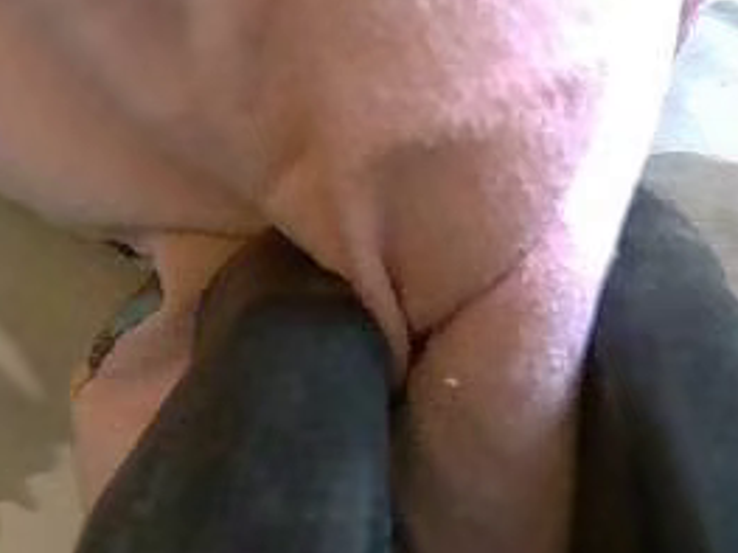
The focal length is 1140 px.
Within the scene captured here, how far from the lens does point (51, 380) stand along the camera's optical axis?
11.8 cm

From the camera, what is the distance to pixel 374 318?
72mm

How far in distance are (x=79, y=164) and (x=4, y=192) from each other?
0.043 ft

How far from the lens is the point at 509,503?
0.072 metres

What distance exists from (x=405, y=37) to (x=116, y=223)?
0.176 ft

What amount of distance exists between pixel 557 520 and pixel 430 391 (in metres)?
0.013

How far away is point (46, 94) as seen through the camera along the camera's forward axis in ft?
0.347

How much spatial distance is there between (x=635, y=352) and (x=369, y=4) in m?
0.027

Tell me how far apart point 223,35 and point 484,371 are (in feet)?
0.090

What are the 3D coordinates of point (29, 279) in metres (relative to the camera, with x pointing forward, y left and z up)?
(0.115, 0.034, 0.000)

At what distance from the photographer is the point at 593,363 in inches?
2.82

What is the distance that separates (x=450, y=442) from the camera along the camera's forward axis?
0.071 metres

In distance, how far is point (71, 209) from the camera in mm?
112

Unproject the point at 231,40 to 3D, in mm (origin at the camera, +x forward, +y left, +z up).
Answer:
(74, 9, 15)

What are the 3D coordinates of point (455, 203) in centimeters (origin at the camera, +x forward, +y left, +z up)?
(6.6, -0.5, 0.4)

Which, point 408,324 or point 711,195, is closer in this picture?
point 408,324

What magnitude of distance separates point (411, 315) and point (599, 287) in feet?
0.044

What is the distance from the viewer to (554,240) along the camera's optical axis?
7.0cm

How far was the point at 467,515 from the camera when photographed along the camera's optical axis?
0.072 m
